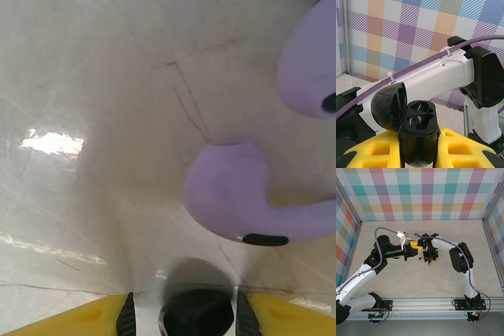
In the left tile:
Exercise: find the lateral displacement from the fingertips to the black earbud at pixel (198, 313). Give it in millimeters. right by 3
